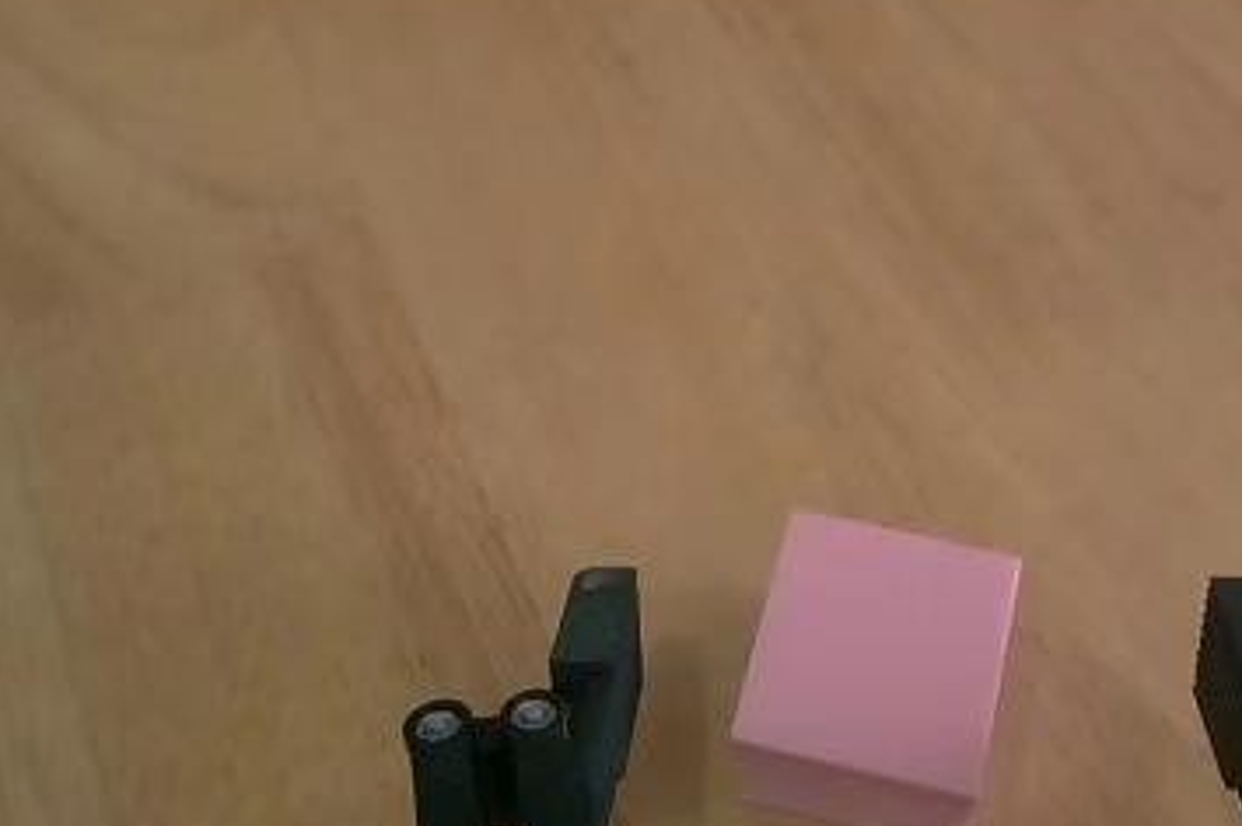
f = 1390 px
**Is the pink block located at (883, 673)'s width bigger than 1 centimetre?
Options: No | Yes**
Yes

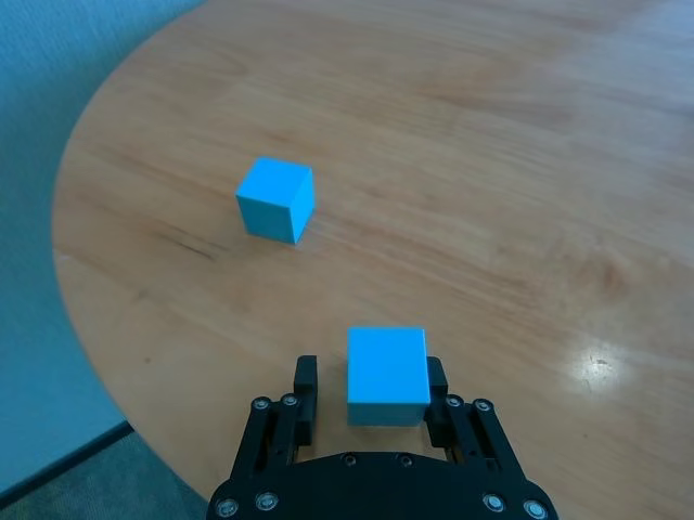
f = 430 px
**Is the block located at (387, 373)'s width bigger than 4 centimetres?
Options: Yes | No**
No

